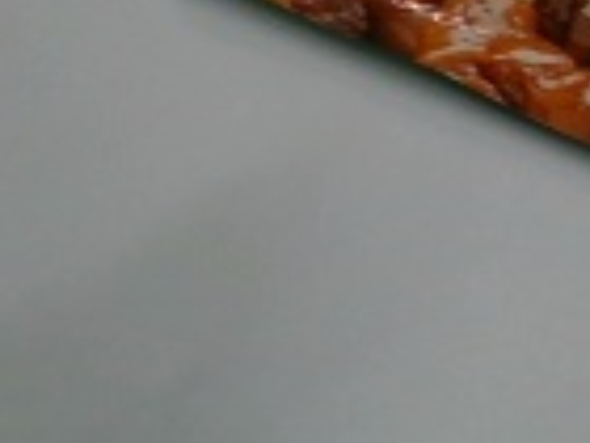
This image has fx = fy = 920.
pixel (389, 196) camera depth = 20.3 cm
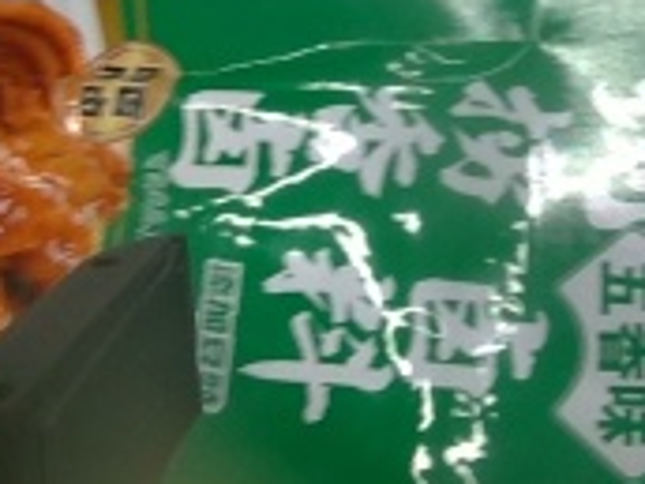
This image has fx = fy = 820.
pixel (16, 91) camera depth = 18.0 cm
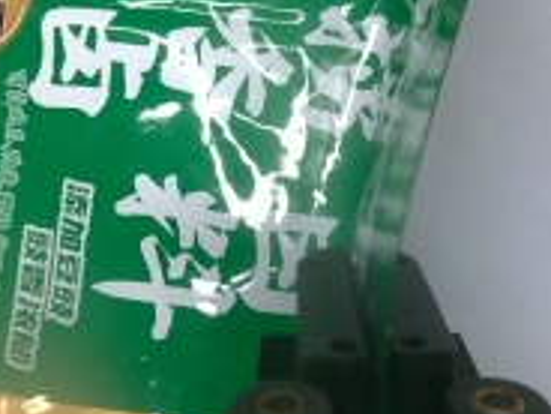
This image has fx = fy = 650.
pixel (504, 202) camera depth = 12.4 cm
